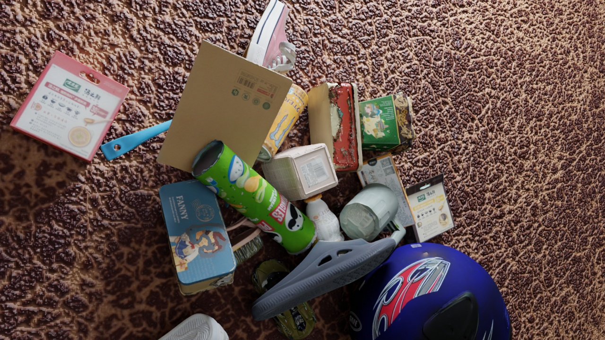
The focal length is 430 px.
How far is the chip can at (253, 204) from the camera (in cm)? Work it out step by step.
Opposite edges: (199, 151), (310, 246)
Physical size across the view ~ 23.8 cm
Size in the image = sqrt((310 - 199)**2 + (246 - 151)**2) = 146 px
Distance = focal length * physical size / size in the image = 430 * 23.8 / 146 = 70.1 cm
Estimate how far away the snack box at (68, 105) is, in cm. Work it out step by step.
Opposite edges: (89, 67), (48, 144)
Physical size across the view ~ 13.0 cm
Size in the image = sqrt((89 - 48)**2 + (144 - 67)**2) = 87 px
Distance = focal length * physical size / size in the image = 430 * 13.0 / 87 = 64.3 cm
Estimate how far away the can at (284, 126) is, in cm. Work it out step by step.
Opposite edges: (301, 87), (264, 161)
Physical size across the view ~ 14.8 cm
Size in the image = sqrt((301 - 264)**2 + (161 - 87)**2) = 83 px
Distance = focal length * physical size / size in the image = 430 * 14.8 / 83 = 76.7 cm
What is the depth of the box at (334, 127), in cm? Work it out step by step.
Opposite edges: (331, 82), (338, 172)
Physical size across the view ~ 17.0 cm
Size in the image = sqrt((338 - 331)**2 + (172 - 82)**2) = 90 px
Distance = focal length * physical size / size in the image = 430 * 17.0 / 90 = 81.2 cm
